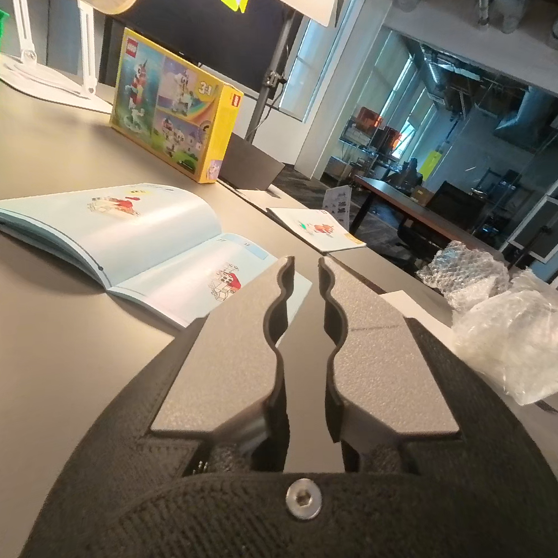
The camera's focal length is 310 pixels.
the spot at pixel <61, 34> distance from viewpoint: 2.39 metres
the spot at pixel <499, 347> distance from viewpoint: 0.30 metres
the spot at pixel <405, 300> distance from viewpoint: 0.44 metres
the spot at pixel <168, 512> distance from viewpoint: 0.05 metres
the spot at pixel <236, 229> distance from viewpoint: 0.41 metres
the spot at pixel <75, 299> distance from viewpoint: 0.21 metres
